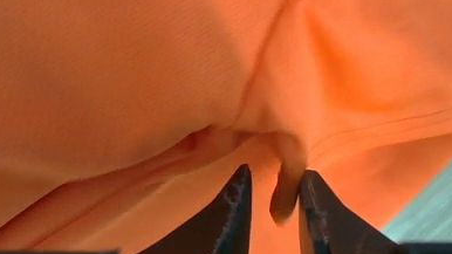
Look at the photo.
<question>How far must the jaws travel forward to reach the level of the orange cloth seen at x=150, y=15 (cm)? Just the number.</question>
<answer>2.1</answer>
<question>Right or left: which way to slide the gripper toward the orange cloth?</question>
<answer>left</answer>
